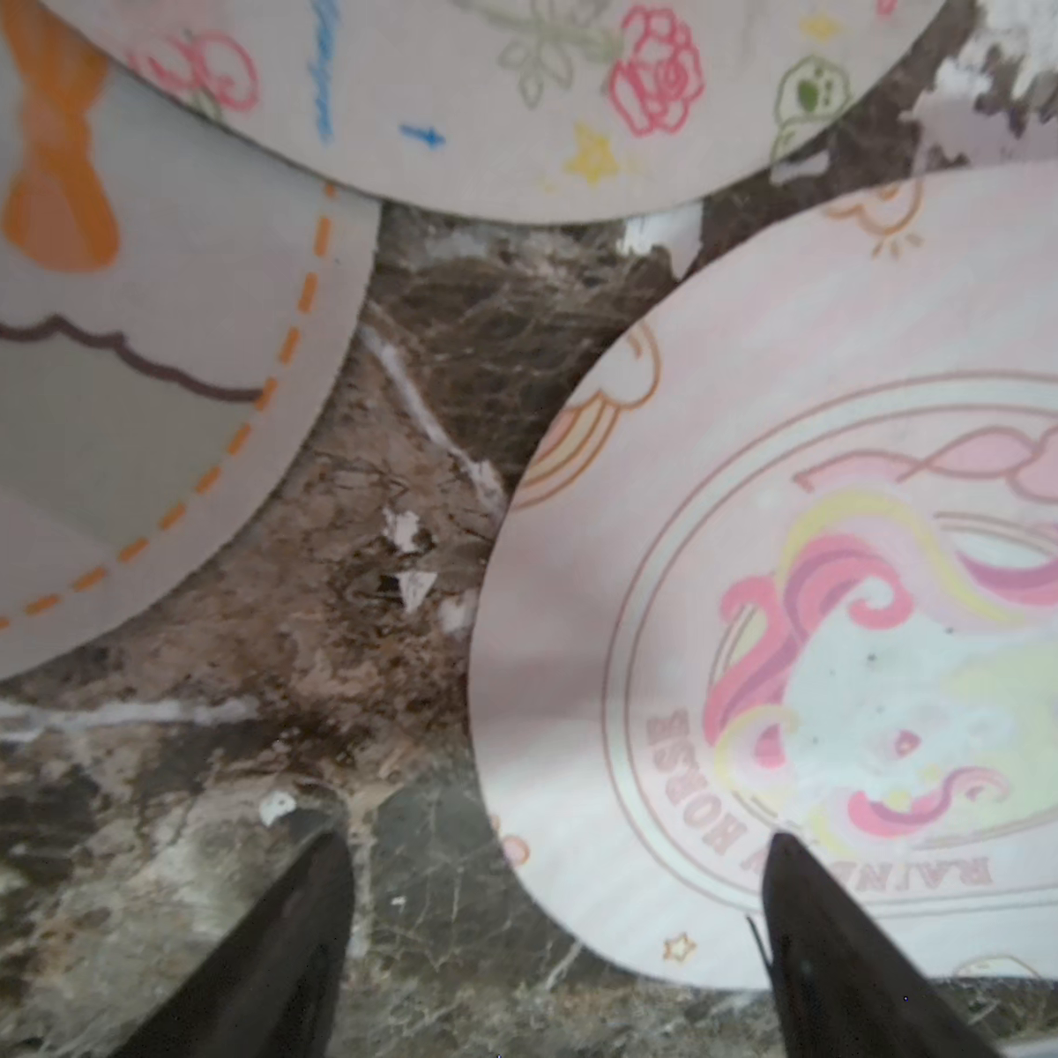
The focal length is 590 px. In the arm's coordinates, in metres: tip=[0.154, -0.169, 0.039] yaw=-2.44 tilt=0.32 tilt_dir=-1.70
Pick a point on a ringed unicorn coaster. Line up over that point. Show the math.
Ringed unicorn coaster: pixel (952, 582)
Where the gripper would land: (529, 758)
Gap right in the image ≈ 0.079 m
Gap up in the image ≈ 0.034 m
Image right, in the arm's axes = (cos(yaw), sin(yaw)) = (cos(-2.44), sin(-2.44)) = (-0.764, -0.645)
Image up, in the arm's axes = (-sin(yaw), cos(yaw)) = (0.645, -0.764)
Move = gap right · image right + gap up · image up = 0.079 · (-0.764, -0.645) + 0.034 · (0.645, -0.764) = (-0.038, -0.077) m
New position = tip + move = (0.154, -0.169) + (-0.038, -0.077) = (0.116, -0.246) m
Distance to move = √((-0.038)² + (-0.077)²) = 0.086 m
Lined up to begin with (within 0.02 m)? 0.086 ≥ 0.02, so no
